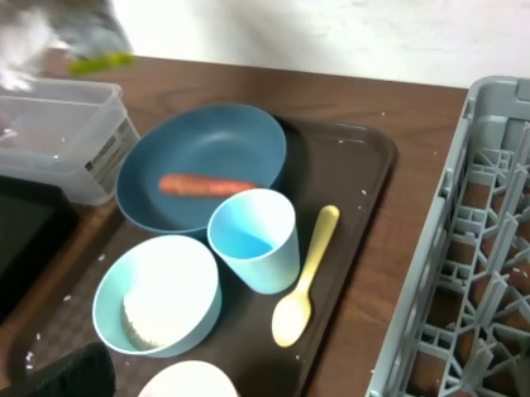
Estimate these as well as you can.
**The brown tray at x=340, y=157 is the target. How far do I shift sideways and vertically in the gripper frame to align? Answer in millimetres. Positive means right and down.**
38, 61

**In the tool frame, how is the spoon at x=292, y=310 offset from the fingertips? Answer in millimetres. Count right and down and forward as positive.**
-15, 159, 244

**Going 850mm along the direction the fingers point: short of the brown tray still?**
No.

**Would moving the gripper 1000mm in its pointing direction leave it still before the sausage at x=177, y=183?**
No.

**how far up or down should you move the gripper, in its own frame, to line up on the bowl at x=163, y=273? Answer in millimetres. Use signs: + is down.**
146

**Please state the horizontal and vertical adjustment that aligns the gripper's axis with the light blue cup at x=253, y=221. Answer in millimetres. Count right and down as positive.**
-53, 88

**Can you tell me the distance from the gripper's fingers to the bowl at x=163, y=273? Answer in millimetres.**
352

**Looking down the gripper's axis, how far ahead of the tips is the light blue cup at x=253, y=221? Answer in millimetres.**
286

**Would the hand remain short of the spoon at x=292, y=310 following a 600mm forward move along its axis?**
No.

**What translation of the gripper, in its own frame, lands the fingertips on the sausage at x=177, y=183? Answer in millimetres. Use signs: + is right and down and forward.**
-159, 88, 397

